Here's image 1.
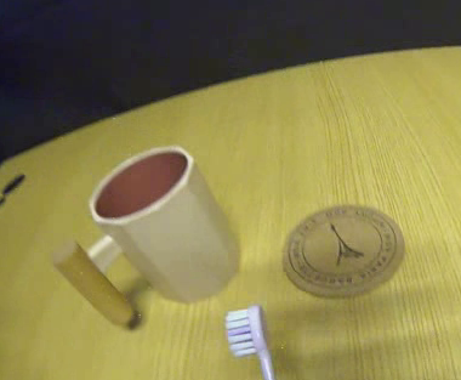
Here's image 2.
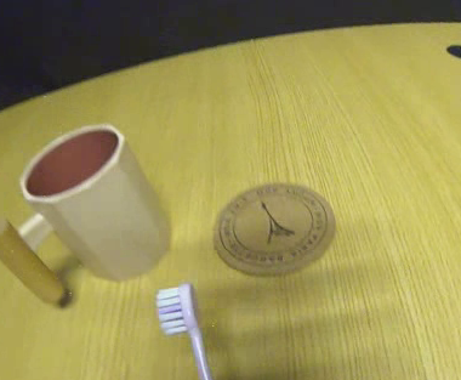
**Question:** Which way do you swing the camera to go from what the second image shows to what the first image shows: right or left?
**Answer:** Left

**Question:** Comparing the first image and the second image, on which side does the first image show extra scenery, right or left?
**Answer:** Left

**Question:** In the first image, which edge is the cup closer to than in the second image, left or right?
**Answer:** Right

